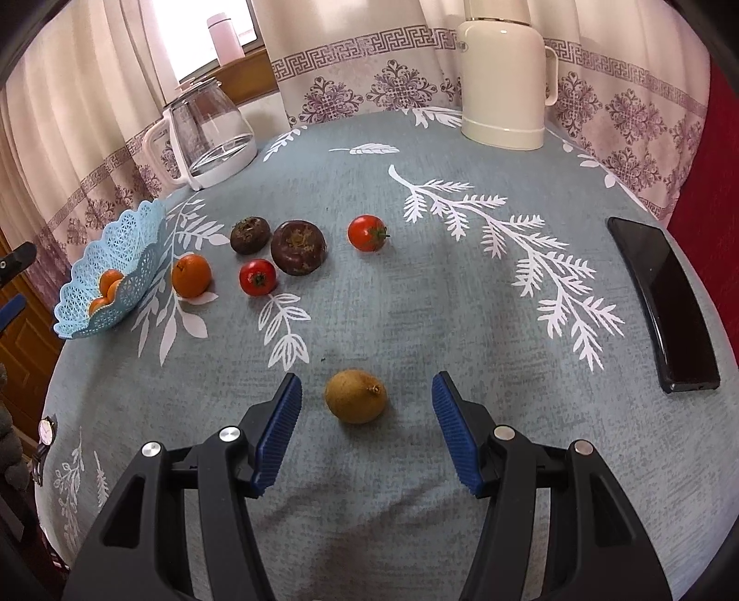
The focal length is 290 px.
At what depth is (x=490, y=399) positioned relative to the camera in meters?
0.127

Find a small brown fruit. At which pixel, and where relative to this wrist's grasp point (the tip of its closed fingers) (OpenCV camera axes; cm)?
(355, 396), offset (-0.6, 0.4, -0.6)

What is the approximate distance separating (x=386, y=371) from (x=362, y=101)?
1.912ft

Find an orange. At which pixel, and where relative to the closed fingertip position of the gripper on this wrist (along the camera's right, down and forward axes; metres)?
(191, 276), offset (-0.153, -0.061, 0.083)

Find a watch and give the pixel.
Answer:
(45, 432)

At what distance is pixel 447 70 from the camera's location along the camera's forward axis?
1.359 ft

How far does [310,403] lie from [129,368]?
0.189 metres

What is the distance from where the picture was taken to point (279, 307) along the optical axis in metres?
0.196

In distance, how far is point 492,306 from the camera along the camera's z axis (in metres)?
0.160

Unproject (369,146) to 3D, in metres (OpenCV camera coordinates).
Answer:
(0.003, -0.219, 0.349)

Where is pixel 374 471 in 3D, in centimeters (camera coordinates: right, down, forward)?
(0.3, 7.7, 11.5)

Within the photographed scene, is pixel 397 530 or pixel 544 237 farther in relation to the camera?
pixel 544 237

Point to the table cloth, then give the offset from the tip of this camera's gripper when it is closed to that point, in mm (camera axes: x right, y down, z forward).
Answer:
(415, 300), offset (29, -39, 46)

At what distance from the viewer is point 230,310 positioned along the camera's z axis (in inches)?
8.06

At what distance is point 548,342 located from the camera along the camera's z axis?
138mm

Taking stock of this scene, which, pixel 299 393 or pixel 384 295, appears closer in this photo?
pixel 299 393

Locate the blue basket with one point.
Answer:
(134, 263)

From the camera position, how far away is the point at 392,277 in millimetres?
191

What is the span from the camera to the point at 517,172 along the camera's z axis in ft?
0.832

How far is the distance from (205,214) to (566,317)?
414 mm

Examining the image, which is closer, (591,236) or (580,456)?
(580,456)

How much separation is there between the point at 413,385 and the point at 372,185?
0.696 feet
